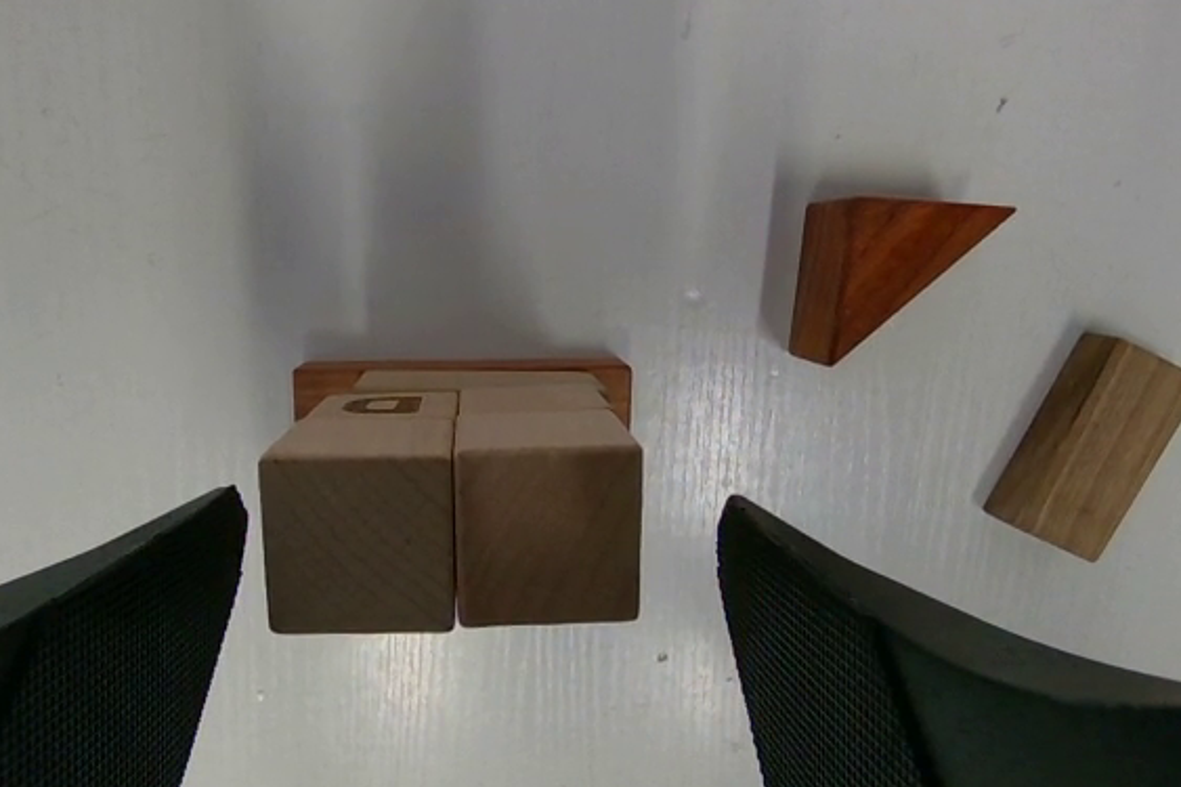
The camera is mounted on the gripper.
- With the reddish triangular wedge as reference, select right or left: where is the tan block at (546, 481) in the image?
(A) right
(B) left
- B
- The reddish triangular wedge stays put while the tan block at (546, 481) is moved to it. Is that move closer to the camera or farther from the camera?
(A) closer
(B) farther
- B
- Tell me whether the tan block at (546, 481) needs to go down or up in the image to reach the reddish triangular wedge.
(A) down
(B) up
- B
